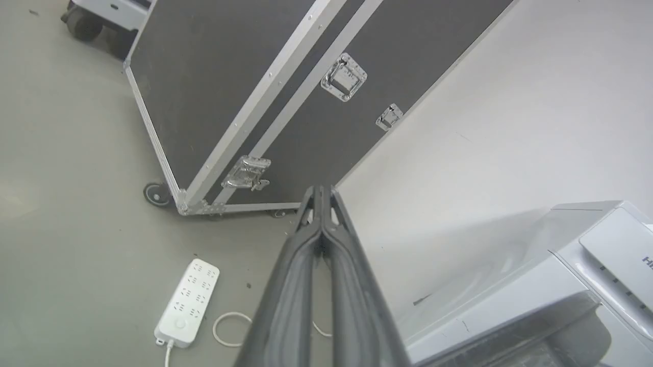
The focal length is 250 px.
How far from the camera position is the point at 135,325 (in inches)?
22.71

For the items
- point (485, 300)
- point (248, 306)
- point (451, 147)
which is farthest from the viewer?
point (451, 147)

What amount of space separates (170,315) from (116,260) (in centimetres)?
21.7

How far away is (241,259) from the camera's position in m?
0.94

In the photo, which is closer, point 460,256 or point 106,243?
point 106,243

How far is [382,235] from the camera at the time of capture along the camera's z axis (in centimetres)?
115.8

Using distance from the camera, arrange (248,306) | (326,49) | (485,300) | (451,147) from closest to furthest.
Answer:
1. (485,300)
2. (326,49)
3. (248,306)
4. (451,147)

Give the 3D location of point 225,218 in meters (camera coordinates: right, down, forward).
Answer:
(-0.422, 0.173, 1.044)

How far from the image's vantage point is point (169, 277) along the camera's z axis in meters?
0.72

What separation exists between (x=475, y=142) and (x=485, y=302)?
2.311 feet

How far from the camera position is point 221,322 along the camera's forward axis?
722mm

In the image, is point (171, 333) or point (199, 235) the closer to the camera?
point (171, 333)

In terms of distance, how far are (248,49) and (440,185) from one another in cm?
87.4

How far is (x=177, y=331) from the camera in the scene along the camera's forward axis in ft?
1.98

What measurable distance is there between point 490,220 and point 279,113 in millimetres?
850

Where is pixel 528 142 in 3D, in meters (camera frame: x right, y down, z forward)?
(0.746, -0.132, 0.893)

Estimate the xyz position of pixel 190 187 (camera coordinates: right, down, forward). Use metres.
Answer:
(-0.425, 0.031, 0.771)

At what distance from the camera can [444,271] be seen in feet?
3.21

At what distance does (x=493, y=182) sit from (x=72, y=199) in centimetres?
139.7

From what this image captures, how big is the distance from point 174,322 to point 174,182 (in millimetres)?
430

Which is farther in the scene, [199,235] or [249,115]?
[199,235]

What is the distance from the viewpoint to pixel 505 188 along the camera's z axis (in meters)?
0.91

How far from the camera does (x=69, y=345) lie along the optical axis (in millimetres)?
471
